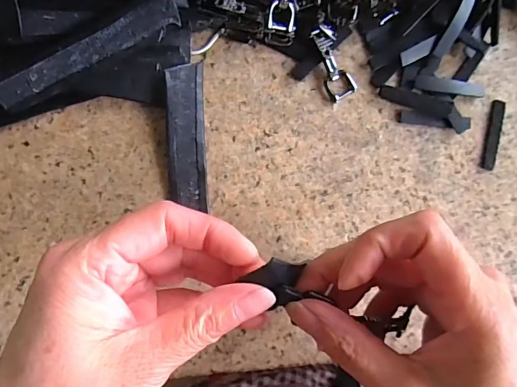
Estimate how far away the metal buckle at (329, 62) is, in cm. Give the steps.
Endpoints: (315, 27), (344, 97)
Real size ≈ 4.9 cm
Size in the image = √((344 − 315)² + (97 − 27)²) = 76 px
Focal length ≈ 420 px
Distance from the camera = focal length × real size / size in the image = 420 × 4.9 / 76 = 27.1 cm
